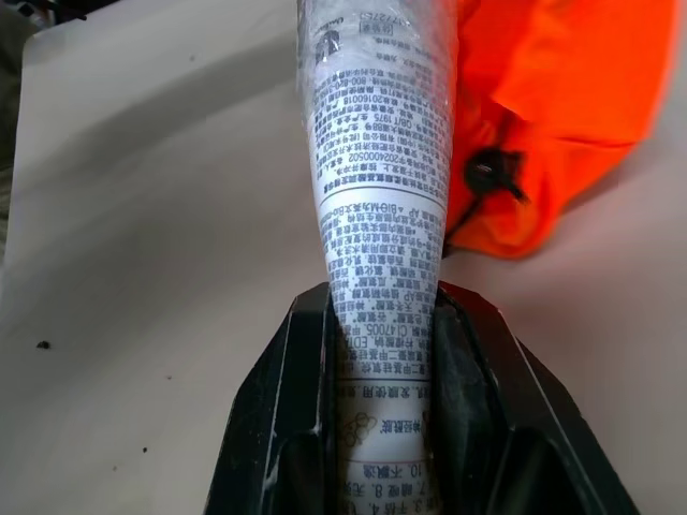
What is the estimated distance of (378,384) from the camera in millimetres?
68

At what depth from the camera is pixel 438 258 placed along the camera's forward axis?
8.1 centimetres

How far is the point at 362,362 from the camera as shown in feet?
0.23

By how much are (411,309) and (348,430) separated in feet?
0.07

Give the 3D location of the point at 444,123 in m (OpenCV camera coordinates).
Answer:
(0.023, -0.028, 0.088)

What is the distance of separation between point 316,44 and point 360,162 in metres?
0.03

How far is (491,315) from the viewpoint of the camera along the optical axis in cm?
7.3

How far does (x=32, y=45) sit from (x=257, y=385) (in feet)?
1.90

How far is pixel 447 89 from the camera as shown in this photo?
9.1 cm

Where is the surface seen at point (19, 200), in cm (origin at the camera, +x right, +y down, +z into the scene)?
(-21.8, -4.0, 28.9)

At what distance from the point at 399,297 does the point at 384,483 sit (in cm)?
2.9

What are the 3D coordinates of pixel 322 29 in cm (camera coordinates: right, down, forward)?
(-0.3, -4.9, 9.0)

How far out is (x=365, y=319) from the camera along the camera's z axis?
0.233ft

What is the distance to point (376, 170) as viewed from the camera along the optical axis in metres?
0.08

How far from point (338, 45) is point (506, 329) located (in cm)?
6.5

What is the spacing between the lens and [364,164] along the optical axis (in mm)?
78

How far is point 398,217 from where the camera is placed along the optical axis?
0.246ft
